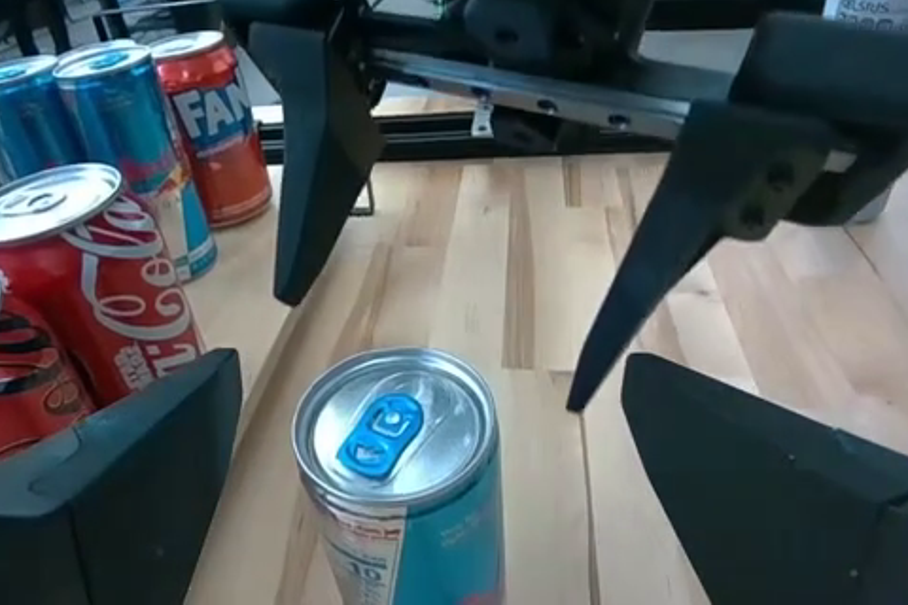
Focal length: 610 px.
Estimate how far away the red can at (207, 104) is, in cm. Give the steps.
True span ~ 12.6 cm
Opposite edges: (188, 34), (240, 221)
Apparent span = sqrt((240 - 188)**2 + (221 - 34)**2) = 194 px
Distance from the camera = focal length * true span / apparent span = 610 * 12.6 / 194 = 39.6 cm
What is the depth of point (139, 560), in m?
0.071
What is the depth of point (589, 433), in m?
0.304
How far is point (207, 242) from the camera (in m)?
0.388
